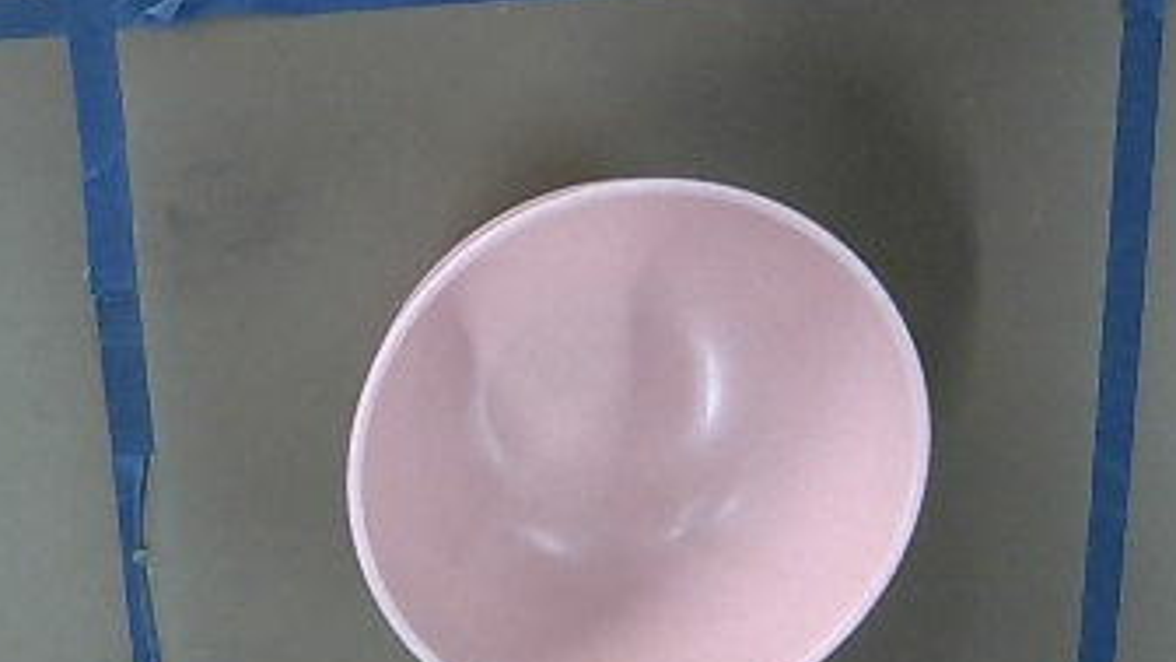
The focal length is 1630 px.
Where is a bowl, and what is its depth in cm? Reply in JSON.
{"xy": [642, 436], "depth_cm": 37.7}
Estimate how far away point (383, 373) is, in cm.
32.0
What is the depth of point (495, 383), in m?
0.370
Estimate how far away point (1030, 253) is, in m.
0.380
